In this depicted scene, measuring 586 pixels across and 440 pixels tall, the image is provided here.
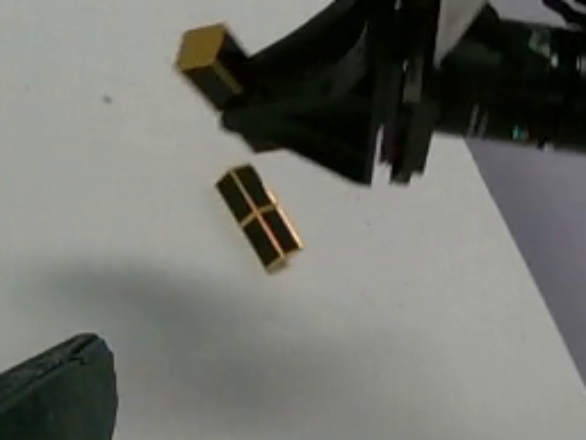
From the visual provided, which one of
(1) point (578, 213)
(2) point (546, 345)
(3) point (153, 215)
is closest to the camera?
(3) point (153, 215)

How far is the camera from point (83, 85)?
62.4cm

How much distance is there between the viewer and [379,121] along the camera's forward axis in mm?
397

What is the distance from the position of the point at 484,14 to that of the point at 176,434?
0.296 metres

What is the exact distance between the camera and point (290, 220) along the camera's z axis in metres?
0.675

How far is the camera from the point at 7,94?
583 millimetres

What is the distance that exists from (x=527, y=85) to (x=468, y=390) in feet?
1.217

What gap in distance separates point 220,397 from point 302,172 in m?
0.220

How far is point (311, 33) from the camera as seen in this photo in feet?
1.379

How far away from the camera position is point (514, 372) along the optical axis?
742mm

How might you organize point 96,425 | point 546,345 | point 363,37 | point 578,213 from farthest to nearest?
point 578,213 → point 546,345 → point 363,37 → point 96,425

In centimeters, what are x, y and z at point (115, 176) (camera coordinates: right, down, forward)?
(-11.4, -2.8, 60.0)

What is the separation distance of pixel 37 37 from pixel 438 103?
13.31 inches

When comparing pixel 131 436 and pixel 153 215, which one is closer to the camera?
pixel 131 436

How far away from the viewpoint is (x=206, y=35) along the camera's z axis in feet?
1.418

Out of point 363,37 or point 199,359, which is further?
point 199,359

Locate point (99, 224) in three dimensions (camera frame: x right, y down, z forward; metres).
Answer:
(-0.119, 0.003, 0.573)

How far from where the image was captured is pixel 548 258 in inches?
34.74

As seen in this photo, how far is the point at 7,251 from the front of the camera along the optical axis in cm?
52.6

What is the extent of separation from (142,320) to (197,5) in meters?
0.297

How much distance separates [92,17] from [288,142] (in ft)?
0.906

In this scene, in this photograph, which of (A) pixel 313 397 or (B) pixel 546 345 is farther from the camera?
(B) pixel 546 345

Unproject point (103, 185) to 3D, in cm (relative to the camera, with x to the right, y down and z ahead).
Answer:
(-11.9, -2.1, 59.0)
